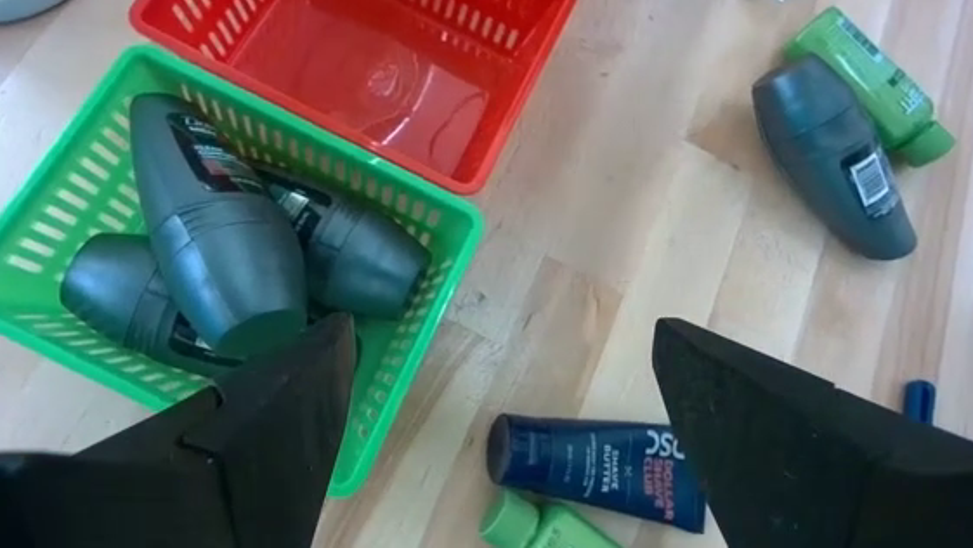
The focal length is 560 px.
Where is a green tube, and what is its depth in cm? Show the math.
Position in the image: (876, 78)
Endpoints: (805, 28), (941, 157)
Size in the image = √((941 - 805)² + (157 - 28)²) = 187 px
Actual size ≈ 9.8 cm
Distance from the camera = focal length · actual size / size in the image = 560 · 9.8 / 187 = 29.3 cm
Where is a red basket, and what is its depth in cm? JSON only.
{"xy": [365, 52], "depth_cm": 28.4}
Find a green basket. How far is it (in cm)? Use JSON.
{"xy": [25, 278], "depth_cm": 20.4}
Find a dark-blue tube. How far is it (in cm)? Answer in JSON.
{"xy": [600, 465], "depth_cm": 23.1}
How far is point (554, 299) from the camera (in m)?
0.268
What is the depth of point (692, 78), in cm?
30.8
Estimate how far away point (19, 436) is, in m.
0.225
